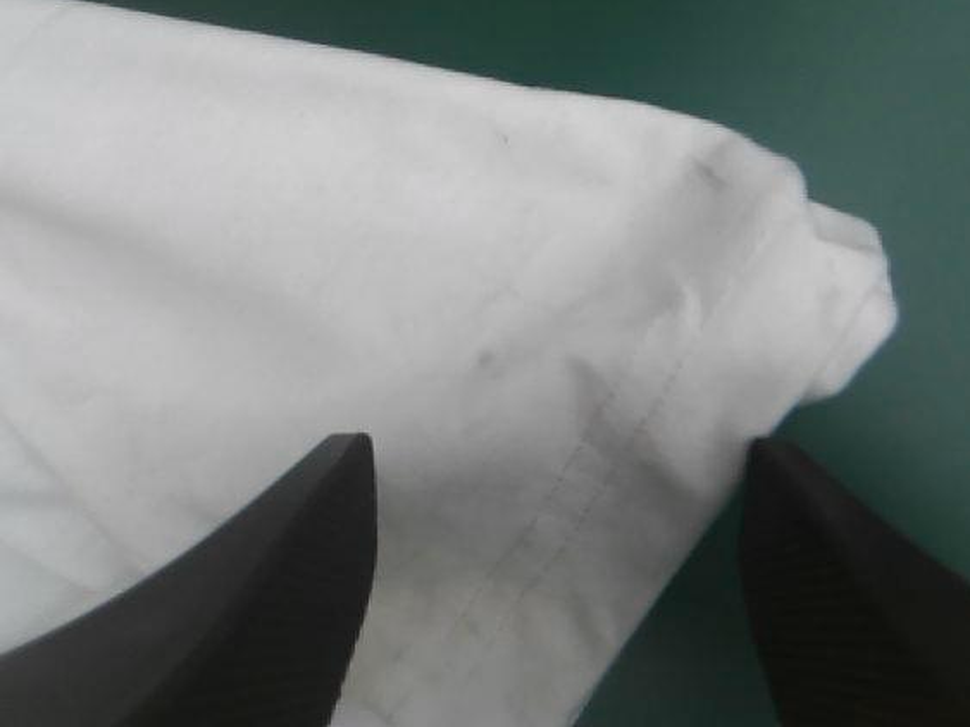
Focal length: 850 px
Relative to the gripper's fingertips, the T-shirt located at (433, 281) is positioned 2 cm to the left, 2 cm up and 3 cm forward.
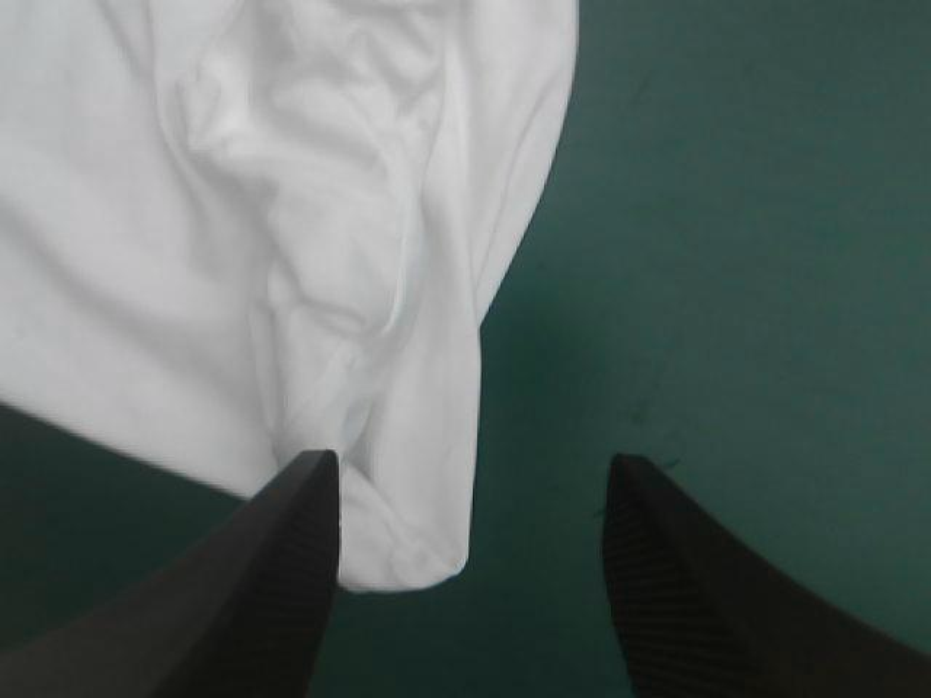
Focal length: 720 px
Relative to the gripper's fingertips, the T-shirt located at (217, 218) is positioned 10 cm to the left, 1 cm up and 17 cm forward.
